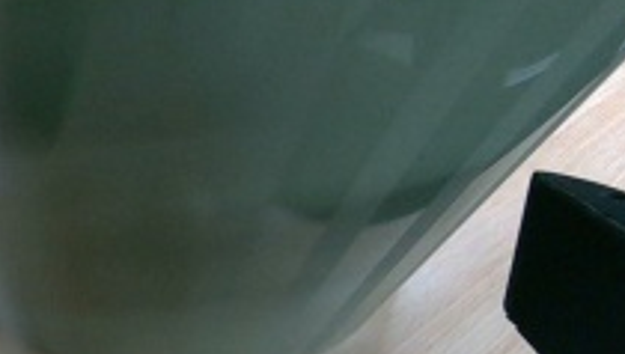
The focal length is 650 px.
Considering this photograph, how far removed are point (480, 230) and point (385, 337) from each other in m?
0.059

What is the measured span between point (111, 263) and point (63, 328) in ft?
0.113

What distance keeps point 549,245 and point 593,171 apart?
0.183 meters

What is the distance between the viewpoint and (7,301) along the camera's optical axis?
0.462ft

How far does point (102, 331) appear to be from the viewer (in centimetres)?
13.9

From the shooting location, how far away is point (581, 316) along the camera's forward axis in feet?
0.291

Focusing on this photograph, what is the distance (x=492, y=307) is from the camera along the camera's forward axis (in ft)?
0.680

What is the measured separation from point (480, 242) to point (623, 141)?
95mm

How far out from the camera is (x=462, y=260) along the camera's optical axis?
21.7 centimetres

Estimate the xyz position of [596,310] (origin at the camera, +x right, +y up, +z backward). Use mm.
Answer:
(35, -17, -87)

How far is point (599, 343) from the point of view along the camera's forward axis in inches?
3.37

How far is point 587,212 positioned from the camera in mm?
89

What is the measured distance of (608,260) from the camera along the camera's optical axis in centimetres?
8.5

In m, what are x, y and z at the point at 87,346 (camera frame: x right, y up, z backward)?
(-0.053, -0.040, -0.145)

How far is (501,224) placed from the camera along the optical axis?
0.232 m

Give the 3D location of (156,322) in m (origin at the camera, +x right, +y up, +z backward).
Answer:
(-0.034, -0.032, -0.136)
